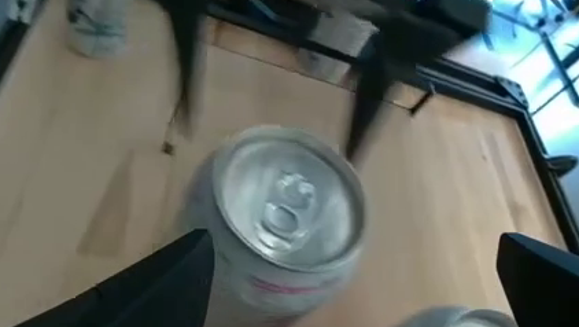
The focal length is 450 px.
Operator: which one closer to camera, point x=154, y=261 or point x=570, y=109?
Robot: Point x=154, y=261.
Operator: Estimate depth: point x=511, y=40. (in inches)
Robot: 117.9 inches.
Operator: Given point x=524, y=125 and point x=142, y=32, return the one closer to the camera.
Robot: Point x=142, y=32.
